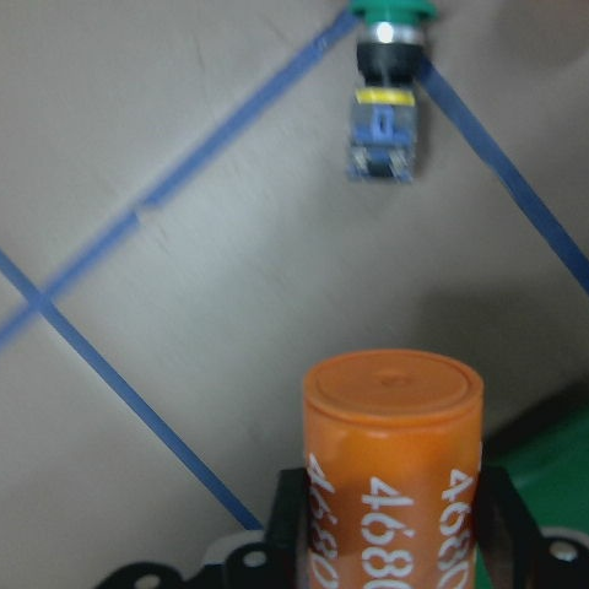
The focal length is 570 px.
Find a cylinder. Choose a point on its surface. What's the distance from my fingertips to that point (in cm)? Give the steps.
Where the fingertips would meet: pixel (389, 500), depth ≈ 16.0 cm
Cylinder: pixel (393, 466), depth ≈ 13.1 cm
Ahead = object depth − fingertip depth = 13.1 − 16.0 = -2.9 cm
Right of the fingertips ≈ -0.1 cm
Down from the fingertips ≈ -1.8 cm
Distance = √(ahead² + right² + down²) = √((-2.9)² + (-0.1)² + (-1.8)²) = 3.4 cm
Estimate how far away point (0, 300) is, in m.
0.32
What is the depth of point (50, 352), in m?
0.33
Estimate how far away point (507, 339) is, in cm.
30.0
